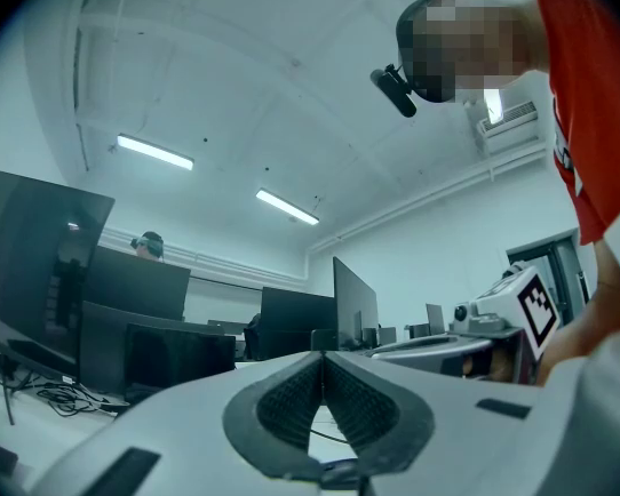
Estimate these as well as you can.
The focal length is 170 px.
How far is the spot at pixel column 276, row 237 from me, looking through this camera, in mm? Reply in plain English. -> From where the picture was taken, the spot at pixel column 276, row 237 is about 4306 mm away.
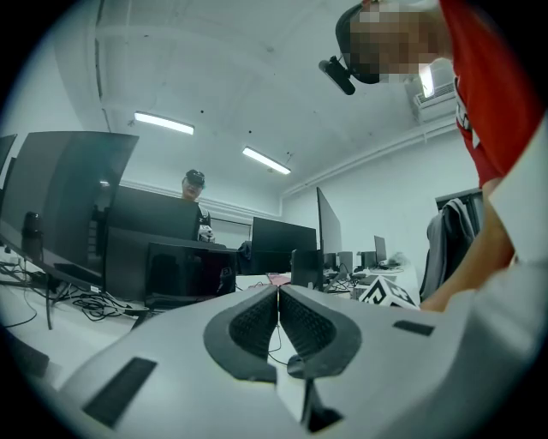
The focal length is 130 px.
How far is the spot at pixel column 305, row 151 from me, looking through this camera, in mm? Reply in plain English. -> From where the picture was taken, the spot at pixel column 305, row 151 is about 2924 mm away.
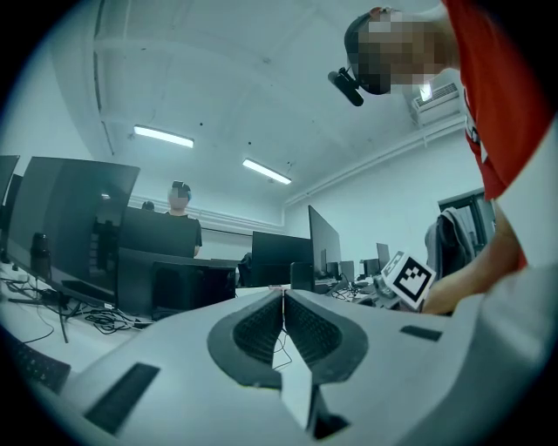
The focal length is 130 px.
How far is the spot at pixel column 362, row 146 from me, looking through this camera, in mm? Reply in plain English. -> From where the picture was taken, the spot at pixel column 362, row 146 is about 2423 mm away.
